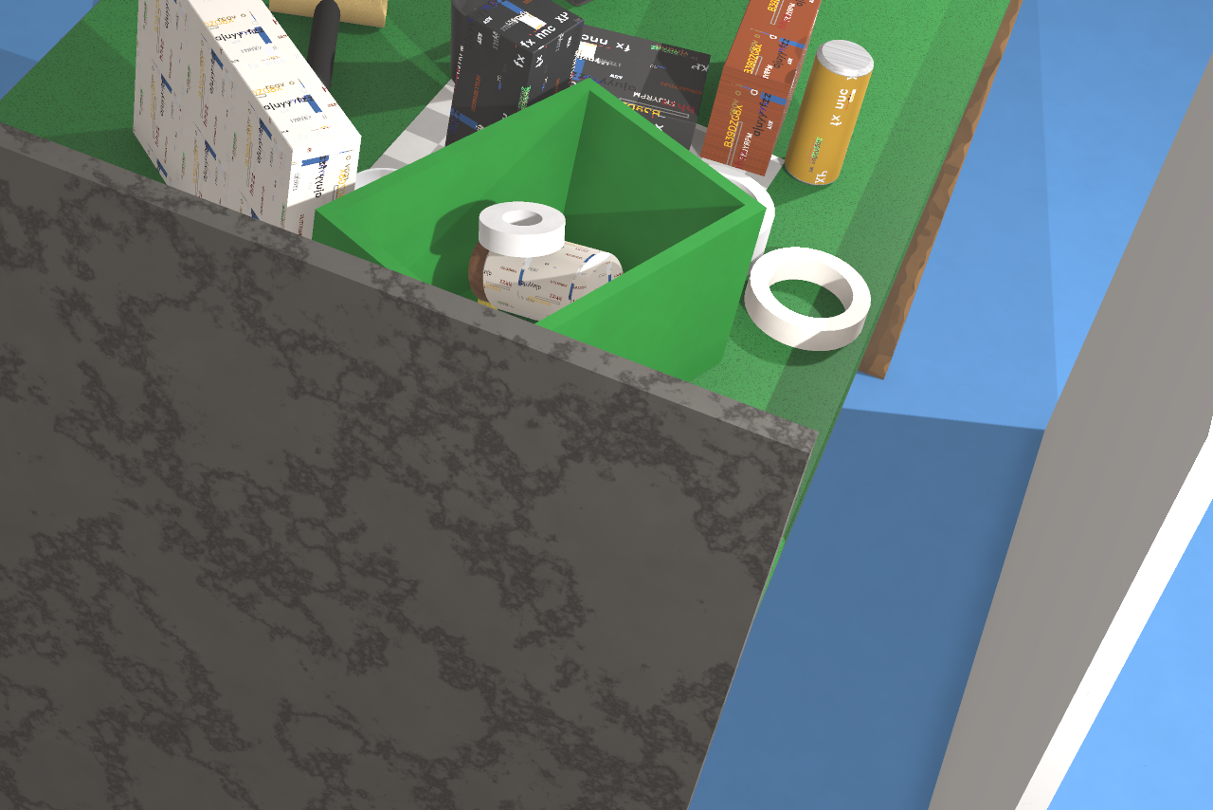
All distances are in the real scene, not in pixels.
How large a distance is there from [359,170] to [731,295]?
1.243 ft

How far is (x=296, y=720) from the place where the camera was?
162.0 centimetres

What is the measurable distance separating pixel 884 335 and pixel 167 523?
1.565 m

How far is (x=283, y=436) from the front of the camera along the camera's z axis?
143.5 centimetres

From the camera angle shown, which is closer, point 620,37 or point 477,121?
point 477,121

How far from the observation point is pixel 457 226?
1853mm

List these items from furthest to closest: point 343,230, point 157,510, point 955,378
1. point 955,378
2. point 343,230
3. point 157,510

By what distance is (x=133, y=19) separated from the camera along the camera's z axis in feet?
6.953

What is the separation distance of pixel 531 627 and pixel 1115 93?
234.4cm

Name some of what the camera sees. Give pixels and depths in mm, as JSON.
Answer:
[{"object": "can", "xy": [828, 112], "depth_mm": 2059}]

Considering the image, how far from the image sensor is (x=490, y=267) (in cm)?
181.4

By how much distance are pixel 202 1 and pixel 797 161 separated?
58.9cm

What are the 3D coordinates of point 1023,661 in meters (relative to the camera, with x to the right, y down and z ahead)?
(0.373, 0.229, 2.034)

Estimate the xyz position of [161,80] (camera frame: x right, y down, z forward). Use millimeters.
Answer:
(-373, -272, 1905)

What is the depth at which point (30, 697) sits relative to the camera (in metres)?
1.715

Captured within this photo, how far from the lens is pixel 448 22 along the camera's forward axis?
2205 millimetres

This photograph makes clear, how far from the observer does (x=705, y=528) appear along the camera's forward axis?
4.463ft

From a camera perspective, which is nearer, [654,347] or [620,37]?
[654,347]
